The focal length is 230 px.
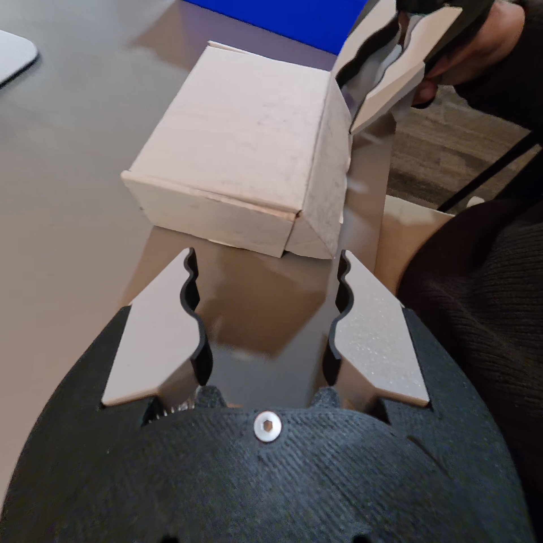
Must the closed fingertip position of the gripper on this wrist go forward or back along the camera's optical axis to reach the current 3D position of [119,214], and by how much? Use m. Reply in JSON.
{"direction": "forward", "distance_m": 0.028}

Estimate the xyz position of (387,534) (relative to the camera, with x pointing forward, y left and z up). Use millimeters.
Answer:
(37, -19, -43)

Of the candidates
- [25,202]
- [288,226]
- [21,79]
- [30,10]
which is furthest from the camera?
[30,10]

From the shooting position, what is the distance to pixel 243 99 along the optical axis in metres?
0.166

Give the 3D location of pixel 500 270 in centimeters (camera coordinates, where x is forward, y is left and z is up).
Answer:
(20.4, -20.5, 0.1)

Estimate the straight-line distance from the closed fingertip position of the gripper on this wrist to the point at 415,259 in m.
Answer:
0.205

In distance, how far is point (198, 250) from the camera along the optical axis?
0.584 feet

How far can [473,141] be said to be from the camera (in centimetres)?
149.5

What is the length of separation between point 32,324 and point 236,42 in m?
0.374

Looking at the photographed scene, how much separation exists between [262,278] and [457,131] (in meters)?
2.054

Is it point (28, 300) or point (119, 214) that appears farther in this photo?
point (119, 214)

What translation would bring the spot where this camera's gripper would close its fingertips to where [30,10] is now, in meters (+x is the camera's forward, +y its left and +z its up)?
(0.111, 0.279, 0.287)

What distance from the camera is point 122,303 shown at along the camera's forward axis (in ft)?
0.511

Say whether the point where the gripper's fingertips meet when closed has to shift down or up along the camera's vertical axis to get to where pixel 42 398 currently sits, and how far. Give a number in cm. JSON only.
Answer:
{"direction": "down", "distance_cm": 8.7}

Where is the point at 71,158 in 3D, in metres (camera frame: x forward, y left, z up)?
(0.195, 0.171, 0.096)

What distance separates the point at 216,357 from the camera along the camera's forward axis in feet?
0.494

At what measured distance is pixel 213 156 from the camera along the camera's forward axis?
0.469 ft

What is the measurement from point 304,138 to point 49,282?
199mm

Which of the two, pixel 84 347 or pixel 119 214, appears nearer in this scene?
pixel 84 347

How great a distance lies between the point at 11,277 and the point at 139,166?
0.118m

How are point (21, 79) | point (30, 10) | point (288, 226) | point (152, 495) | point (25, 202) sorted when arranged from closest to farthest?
point (152, 495) → point (288, 226) → point (25, 202) → point (21, 79) → point (30, 10)

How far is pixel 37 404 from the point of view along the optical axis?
5.08 inches

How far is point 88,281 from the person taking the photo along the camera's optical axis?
159mm

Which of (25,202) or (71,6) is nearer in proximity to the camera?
(25,202)

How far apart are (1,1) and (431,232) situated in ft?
1.946

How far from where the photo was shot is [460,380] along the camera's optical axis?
64mm

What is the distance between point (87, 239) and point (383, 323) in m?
0.203
